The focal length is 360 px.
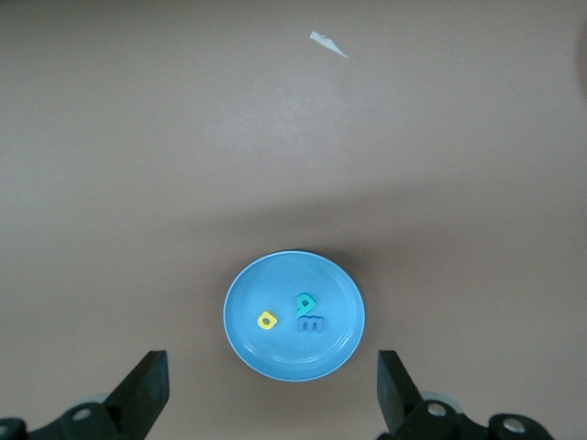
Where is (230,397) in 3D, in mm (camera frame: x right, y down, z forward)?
(-102, 268, 547)

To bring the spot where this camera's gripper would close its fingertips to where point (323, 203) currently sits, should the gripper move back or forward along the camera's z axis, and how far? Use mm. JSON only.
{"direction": "forward", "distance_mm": 324}

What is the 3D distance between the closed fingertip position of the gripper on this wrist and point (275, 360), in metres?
0.382

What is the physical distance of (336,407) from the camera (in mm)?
547

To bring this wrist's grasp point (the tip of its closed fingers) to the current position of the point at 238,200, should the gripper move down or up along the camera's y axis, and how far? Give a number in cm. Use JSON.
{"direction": "up", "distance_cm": 9.5}

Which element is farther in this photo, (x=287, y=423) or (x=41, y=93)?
(x=287, y=423)

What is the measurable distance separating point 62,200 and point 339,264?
39.8 centimetres

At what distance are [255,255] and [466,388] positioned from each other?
0.380m

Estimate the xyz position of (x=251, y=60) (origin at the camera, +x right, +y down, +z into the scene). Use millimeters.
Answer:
(-57, -211, 455)

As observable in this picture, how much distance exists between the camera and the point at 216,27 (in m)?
0.448

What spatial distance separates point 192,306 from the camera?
1.704 ft

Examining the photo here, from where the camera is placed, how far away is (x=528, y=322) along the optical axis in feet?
1.692

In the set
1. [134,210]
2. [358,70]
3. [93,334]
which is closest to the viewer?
[358,70]

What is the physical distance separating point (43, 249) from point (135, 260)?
13.4 centimetres

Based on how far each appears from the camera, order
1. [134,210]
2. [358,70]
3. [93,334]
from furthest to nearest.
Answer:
[93,334]
[134,210]
[358,70]

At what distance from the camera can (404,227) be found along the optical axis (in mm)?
493

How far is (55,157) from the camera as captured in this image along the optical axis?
48.1 centimetres

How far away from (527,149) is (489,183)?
0.065 m

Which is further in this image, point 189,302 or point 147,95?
point 189,302

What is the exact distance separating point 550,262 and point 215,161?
490 mm

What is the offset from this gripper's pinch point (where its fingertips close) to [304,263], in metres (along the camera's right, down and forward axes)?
(0.021, -0.007, 0.331)

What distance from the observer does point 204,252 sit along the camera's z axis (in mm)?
504

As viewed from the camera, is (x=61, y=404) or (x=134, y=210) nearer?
(x=134, y=210)

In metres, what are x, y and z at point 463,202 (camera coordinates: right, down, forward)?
(0.229, -0.030, 0.485)

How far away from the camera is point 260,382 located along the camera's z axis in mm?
541

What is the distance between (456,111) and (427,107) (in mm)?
38

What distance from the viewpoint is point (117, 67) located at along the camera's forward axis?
1.503 feet
